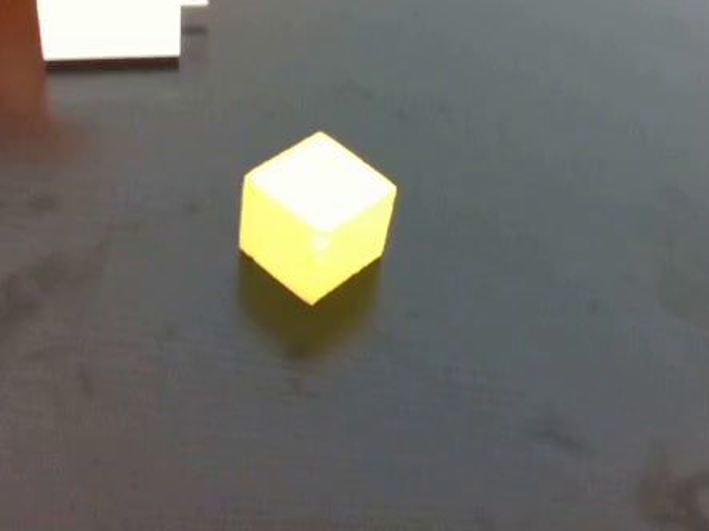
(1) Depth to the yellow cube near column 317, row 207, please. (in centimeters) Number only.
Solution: 31.6
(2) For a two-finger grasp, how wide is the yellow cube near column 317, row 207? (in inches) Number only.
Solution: 2.1
